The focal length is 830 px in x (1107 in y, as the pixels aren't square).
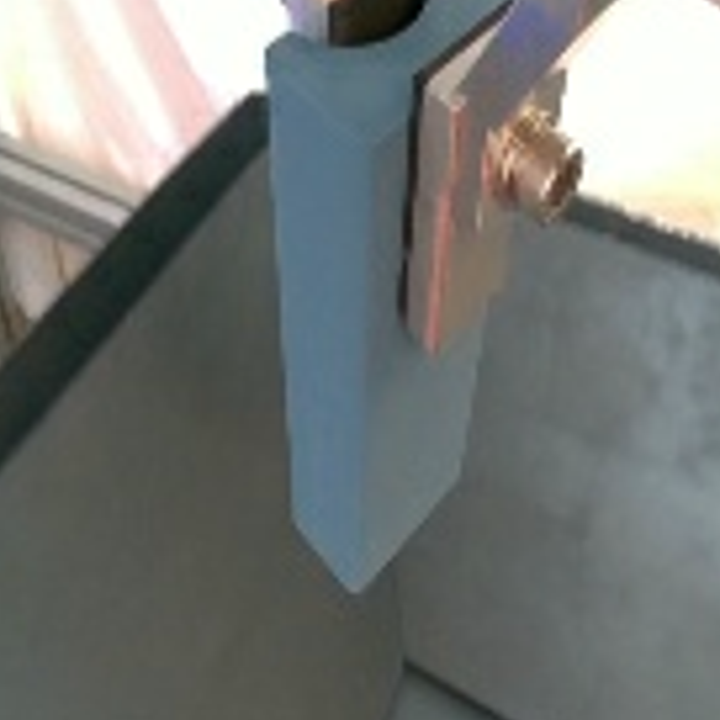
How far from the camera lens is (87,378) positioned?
1.162 feet

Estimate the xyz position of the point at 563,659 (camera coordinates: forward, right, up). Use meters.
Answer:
(0.427, 0.106, -0.117)

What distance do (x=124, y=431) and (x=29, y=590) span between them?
0.216 feet

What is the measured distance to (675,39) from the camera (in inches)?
18.08

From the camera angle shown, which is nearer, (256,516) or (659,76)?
(256,516)

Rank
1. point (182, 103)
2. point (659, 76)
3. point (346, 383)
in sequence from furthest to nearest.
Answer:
point (182, 103) → point (659, 76) → point (346, 383)

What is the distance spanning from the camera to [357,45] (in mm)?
138

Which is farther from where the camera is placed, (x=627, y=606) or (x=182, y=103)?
(x=182, y=103)

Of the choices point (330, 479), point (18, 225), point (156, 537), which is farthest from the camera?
point (18, 225)

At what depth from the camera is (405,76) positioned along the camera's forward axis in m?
0.134

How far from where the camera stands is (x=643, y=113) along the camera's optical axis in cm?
48.5

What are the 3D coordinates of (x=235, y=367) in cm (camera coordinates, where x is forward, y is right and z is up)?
(40.7, -6.1, -0.3)

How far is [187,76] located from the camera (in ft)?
2.182

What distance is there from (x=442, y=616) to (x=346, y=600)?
56 millimetres

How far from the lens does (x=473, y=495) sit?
447 mm

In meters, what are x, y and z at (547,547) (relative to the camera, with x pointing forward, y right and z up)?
(0.433, 0.098, -0.074)

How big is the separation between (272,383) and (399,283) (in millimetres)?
276

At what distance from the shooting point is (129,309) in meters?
0.388

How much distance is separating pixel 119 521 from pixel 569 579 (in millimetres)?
228

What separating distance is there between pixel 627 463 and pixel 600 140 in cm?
16.0

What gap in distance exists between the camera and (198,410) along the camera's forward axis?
38.8 cm

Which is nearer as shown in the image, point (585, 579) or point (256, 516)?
point (256, 516)

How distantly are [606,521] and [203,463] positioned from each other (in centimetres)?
20.5
